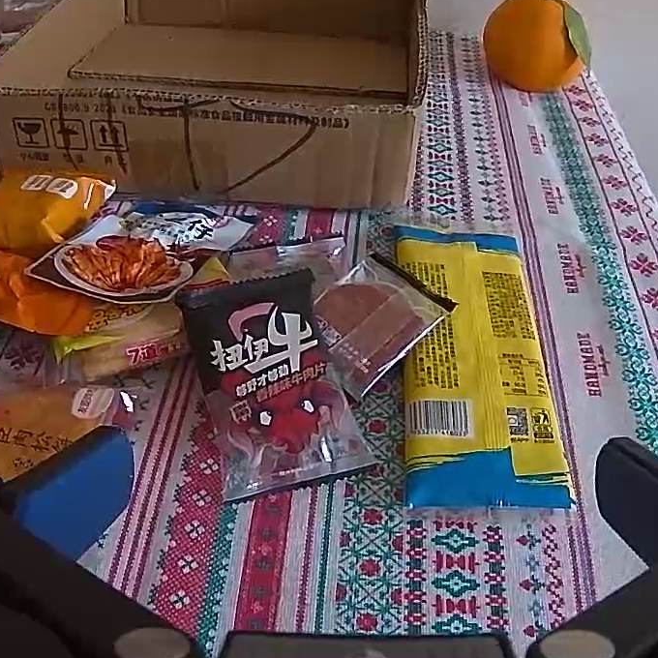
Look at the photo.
If the picture were rotated 90 degrees to the right, would the long yellow packet seen at column 485, row 443 sit below or above the black beef-snack pouch?
=> below
Suppose a laser rangefinder on the camera measures both. Which reflection returns later, the orange fruit seen at column 533, row 37 or the black beef-snack pouch?
=> the orange fruit
Moving the center of a region of interest from the black beef-snack pouch over to the long yellow packet seen at column 485, row 443, is the horizontal move to the right or left?
=> right
Which of the long yellow packet seen at column 485, row 443 or the orange fruit seen at column 533, row 37 would a ball rolled straight from the camera at constant speed take longer to hit, if aimed at each in turn?
=> the orange fruit
Say the orange fruit seen at column 533, row 37 is blown rightward. Does it drift toward the edge or the middle of the image?
=> the edge
